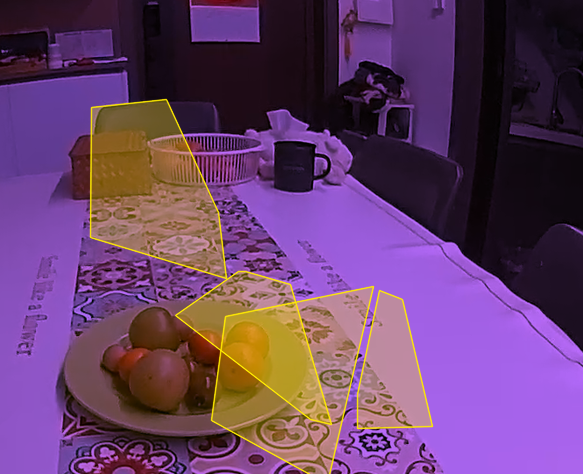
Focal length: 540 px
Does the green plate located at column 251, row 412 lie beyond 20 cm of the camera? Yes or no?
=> yes
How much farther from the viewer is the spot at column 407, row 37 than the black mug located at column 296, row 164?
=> 128.4 cm
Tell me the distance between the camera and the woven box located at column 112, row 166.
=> 101.2 cm
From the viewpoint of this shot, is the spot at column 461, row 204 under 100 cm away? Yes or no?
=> no
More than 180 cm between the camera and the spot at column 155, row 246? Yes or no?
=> no
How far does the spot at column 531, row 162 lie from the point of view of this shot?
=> 226.0 cm
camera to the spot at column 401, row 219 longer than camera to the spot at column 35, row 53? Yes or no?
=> no
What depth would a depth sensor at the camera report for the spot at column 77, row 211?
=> 93.5 cm
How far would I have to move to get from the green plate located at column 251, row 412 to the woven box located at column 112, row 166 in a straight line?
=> 73.7 cm
